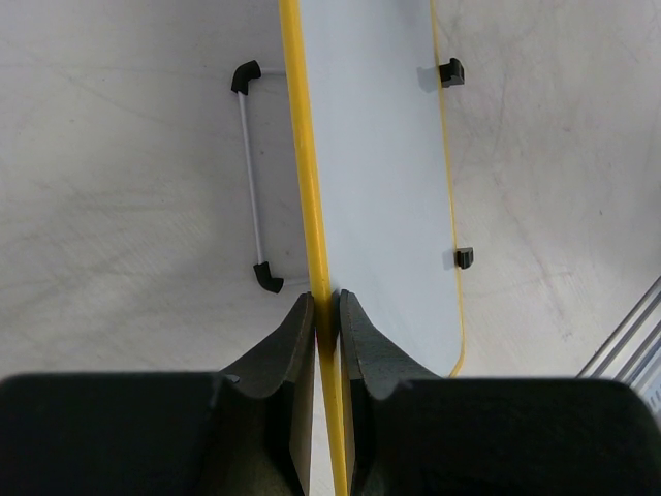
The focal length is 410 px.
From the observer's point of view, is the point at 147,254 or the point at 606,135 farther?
the point at 606,135

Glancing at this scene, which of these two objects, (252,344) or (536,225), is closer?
(252,344)

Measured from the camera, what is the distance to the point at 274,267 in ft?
0.954

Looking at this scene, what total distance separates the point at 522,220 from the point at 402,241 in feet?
0.667

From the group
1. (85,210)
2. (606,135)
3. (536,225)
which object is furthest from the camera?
(606,135)

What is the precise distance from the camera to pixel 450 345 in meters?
0.335

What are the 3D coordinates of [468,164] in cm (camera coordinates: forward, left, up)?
(35.1, -11.8, 7.8)

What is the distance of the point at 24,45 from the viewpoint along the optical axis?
229 millimetres

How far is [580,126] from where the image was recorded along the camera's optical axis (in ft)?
1.310

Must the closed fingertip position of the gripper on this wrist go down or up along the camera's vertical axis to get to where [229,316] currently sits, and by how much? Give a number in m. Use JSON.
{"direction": "down", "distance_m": 0.026}

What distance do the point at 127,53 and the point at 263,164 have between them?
0.106 metres

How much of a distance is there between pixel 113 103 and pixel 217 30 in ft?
0.274

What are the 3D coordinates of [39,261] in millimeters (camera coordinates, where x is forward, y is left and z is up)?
(237, 174, -4)

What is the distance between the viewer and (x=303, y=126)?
140 mm

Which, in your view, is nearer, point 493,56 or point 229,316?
point 229,316

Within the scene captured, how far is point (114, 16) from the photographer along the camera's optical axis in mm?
244

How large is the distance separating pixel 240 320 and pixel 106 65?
18.1 centimetres

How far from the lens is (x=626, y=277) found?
0.443 meters

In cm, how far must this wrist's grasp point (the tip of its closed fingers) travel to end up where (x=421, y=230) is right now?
13.6

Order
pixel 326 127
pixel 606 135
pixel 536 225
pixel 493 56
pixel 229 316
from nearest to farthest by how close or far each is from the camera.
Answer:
pixel 326 127
pixel 229 316
pixel 493 56
pixel 536 225
pixel 606 135

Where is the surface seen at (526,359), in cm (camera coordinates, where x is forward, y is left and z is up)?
(39.3, -18.9, -10.2)

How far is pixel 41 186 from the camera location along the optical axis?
0.773 ft

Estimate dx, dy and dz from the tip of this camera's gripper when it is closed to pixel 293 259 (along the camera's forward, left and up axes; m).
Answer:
(0.146, 0.027, 0.013)

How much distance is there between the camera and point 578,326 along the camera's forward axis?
42.0cm

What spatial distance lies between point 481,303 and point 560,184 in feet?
0.478

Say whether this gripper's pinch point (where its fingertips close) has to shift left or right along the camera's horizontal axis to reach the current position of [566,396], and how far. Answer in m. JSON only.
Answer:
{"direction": "right", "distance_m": 0.021}
